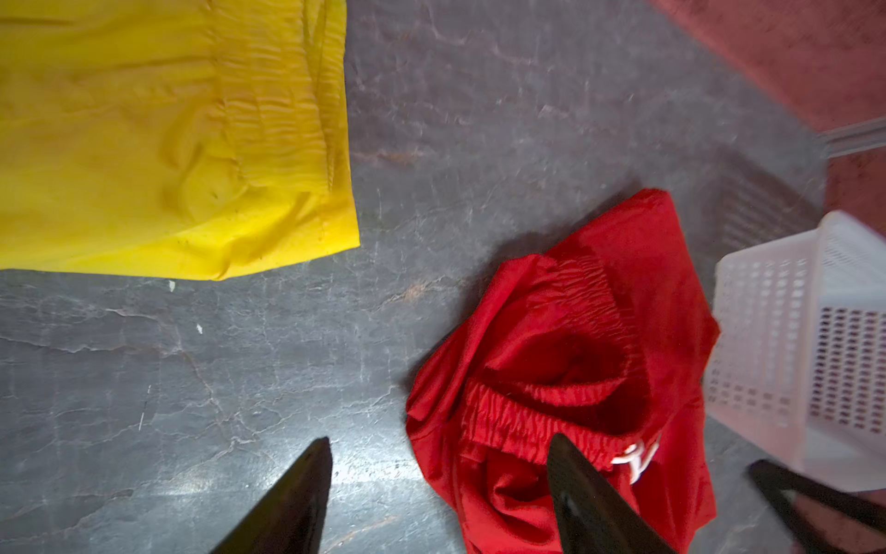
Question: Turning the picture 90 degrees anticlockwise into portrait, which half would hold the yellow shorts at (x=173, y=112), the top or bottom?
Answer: bottom

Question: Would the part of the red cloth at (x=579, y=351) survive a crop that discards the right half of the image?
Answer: no

